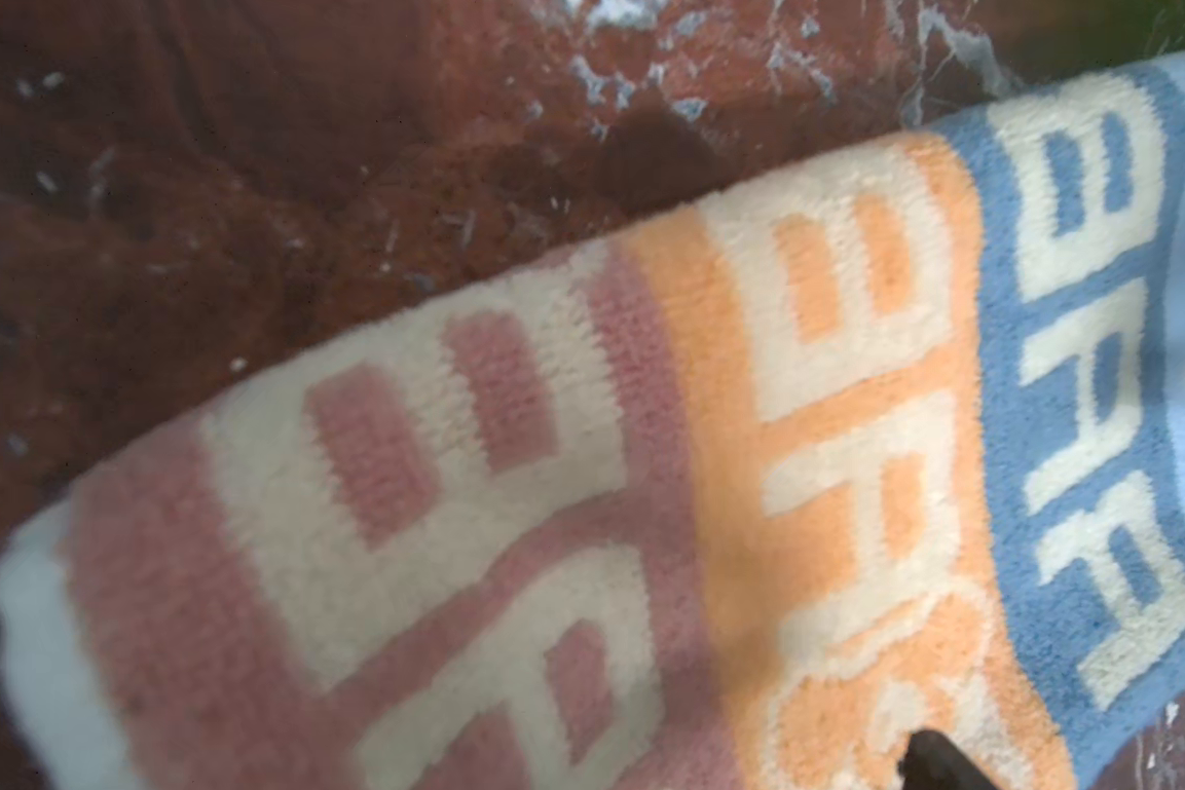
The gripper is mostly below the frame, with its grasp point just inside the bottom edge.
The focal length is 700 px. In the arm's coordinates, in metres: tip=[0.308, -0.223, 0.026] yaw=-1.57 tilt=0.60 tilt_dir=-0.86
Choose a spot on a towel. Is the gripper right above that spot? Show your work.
Towel: pixel (480, 651)
Going straight down, the gripper lands at: (614, 773)
Offset right in the picture ≈ -0.019 m
Offset up in the picture ≈ 0.022 m
Picture right, in the arm's axes = (cos(yaw), sin(yaw)) = (cos(-1.57), sin(-1.57)) = (0.001, -1.000)
Picture up, in the arm's axes = (-sin(yaw), cos(yaw)) = (1.000, 0.001)
Move = offset right × picture right + offset up × picture up = -0.019 × (0.001, -1.000) + 0.022 × (1.000, 0.001) = (0.022, 0.019) m
Target = tip + move = (0.308, -0.223) + (0.022, 0.019) = (0.330, -0.204) m
Distance to move = √(0.022² + 0.019²) = 0.029 m
Lined up (within 0.02 m)? 0.029 ≥ 0.02, so no
